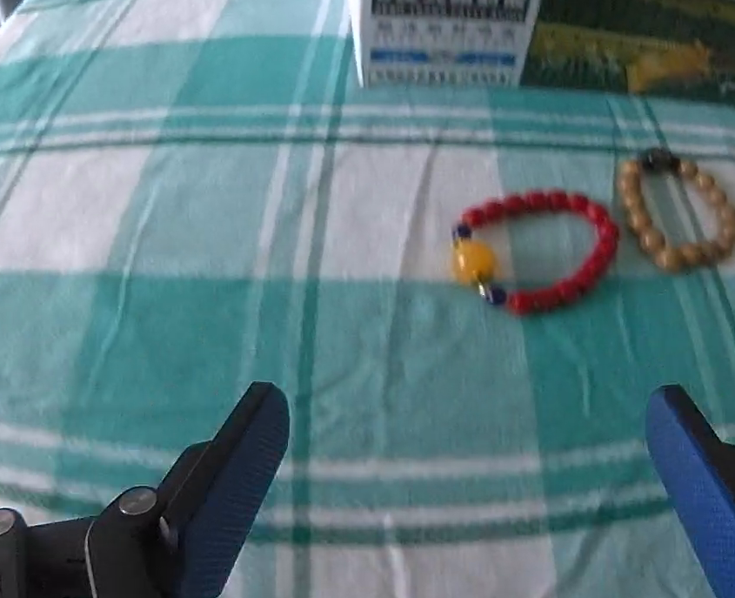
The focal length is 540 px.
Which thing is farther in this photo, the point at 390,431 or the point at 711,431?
the point at 390,431

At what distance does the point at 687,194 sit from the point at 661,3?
0.101 m

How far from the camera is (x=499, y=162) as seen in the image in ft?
0.789

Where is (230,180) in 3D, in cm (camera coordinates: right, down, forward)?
(-6.3, -5.2, 23.5)

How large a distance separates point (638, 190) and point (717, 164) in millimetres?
72

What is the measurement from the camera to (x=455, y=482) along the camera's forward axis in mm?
166

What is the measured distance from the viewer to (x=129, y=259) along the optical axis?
0.696 ft

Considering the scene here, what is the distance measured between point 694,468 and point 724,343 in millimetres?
141

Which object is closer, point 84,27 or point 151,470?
point 151,470

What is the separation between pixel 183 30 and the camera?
306mm

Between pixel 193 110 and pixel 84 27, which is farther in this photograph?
pixel 84 27

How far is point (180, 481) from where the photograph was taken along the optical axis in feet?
0.273

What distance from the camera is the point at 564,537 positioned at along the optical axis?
0.154m

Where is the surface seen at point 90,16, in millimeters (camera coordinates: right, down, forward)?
(-218, -199, 324)

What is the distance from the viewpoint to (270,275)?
0.208m

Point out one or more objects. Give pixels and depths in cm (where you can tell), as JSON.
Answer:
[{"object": "tan wooden bracelet", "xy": [683, 217]}, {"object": "teal-and-white checked blanket", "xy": [123, 212], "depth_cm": 22.5}, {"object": "open cardboard box", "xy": [557, 17], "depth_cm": 22.7}, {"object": "red bead bracelet", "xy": [538, 248]}]

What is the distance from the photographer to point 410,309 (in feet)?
0.655

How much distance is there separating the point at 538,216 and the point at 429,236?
1.97 inches
